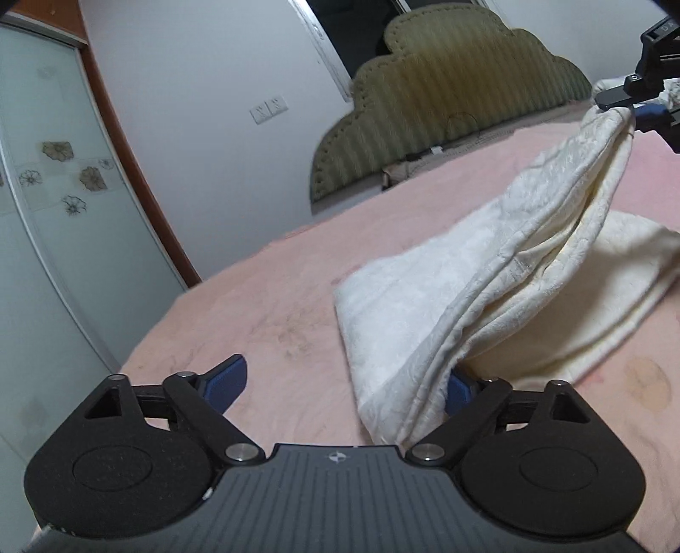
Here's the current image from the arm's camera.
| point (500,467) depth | 5 cm |
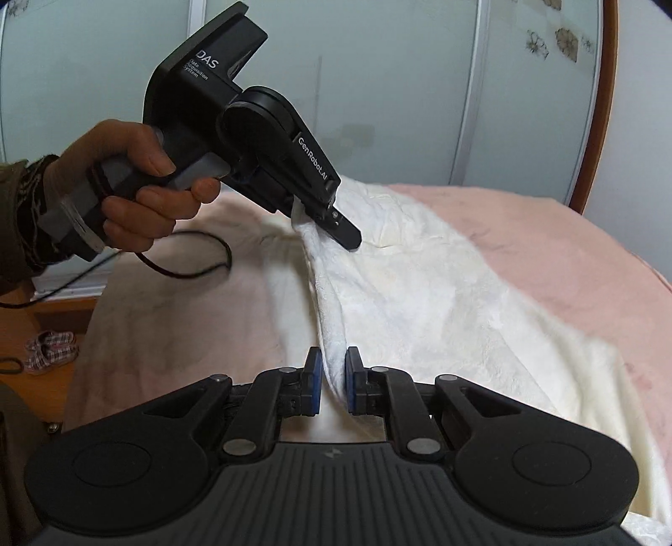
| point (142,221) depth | 17 cm |
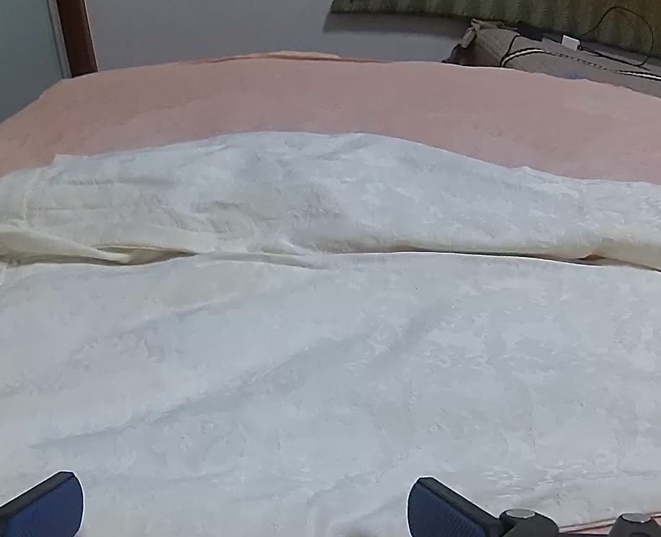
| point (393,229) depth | 32 cm |
